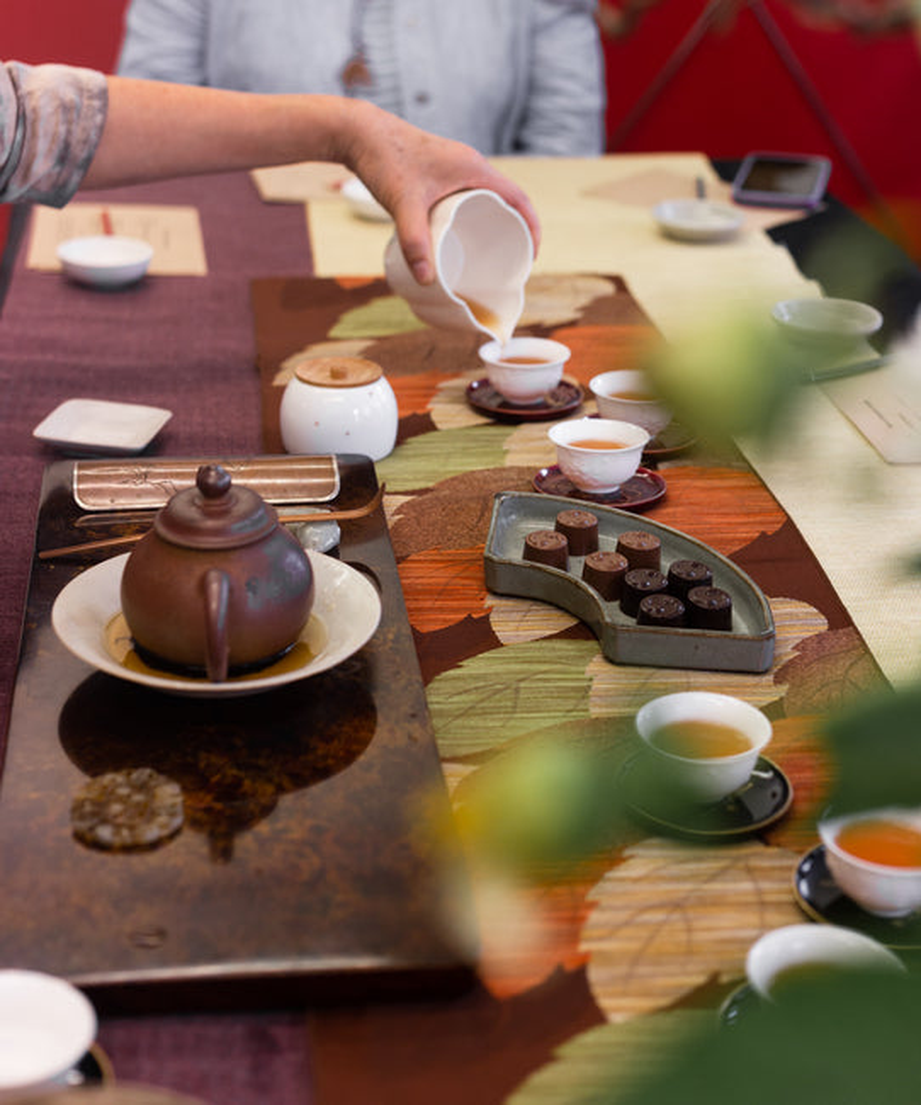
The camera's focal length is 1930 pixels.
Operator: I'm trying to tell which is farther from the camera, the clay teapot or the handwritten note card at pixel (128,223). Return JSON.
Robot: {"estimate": "handwritten note card"}
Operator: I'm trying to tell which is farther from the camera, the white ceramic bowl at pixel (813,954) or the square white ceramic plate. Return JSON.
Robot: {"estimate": "square white ceramic plate"}
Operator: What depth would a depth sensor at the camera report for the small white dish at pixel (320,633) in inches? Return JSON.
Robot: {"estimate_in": 42.2}
